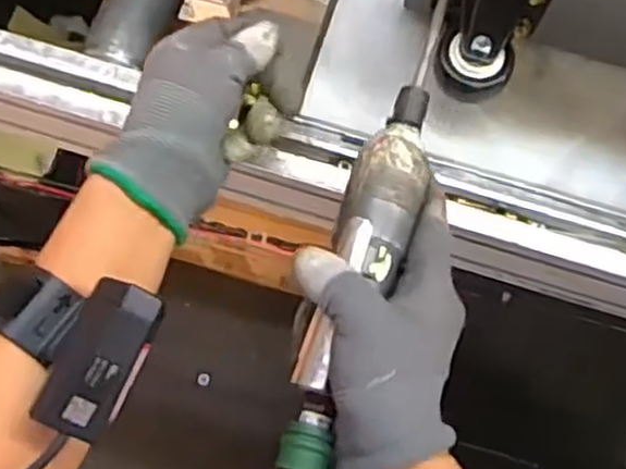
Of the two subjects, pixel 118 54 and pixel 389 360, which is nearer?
pixel 389 360

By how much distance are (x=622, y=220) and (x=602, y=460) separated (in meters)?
0.861

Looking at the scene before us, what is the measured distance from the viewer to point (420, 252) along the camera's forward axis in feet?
1.303

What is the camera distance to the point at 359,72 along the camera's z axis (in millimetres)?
504

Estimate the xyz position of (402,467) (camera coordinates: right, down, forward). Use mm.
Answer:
(41, 106, 344)

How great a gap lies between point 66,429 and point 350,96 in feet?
0.901

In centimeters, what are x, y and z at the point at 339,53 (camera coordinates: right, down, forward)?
(1.7, -11.8, 51.2)

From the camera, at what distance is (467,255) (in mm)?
540

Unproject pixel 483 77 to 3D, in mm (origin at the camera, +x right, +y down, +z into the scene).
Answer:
(101, -92, 457)

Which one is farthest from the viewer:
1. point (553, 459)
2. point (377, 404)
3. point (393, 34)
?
point (553, 459)

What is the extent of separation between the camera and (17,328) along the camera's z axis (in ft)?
1.154

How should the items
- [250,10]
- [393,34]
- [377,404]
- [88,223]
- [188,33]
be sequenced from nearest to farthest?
[377,404] < [88,223] < [188,33] < [393,34] < [250,10]

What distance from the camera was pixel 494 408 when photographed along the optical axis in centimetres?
126.0

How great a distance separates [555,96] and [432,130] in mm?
86

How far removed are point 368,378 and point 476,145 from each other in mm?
202

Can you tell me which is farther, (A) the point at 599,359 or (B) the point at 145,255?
(A) the point at 599,359

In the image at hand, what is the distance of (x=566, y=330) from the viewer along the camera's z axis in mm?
1252

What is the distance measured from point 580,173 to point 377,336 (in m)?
0.214

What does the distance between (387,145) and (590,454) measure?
3.255 ft

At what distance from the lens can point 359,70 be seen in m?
0.505

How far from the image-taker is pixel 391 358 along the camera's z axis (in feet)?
1.137

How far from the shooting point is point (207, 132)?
0.406 meters

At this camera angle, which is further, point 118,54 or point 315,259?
point 118,54
